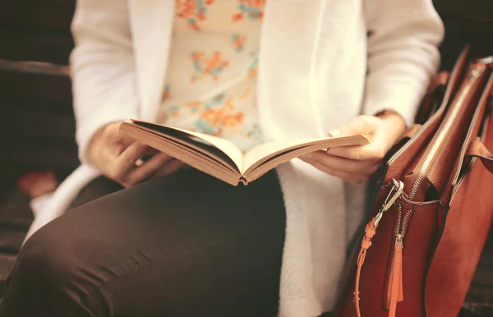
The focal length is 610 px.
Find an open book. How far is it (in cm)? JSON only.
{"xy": [228, 152], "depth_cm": 55.8}
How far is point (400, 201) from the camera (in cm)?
56.2
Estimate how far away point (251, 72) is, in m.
0.732
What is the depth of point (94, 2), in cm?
77.9
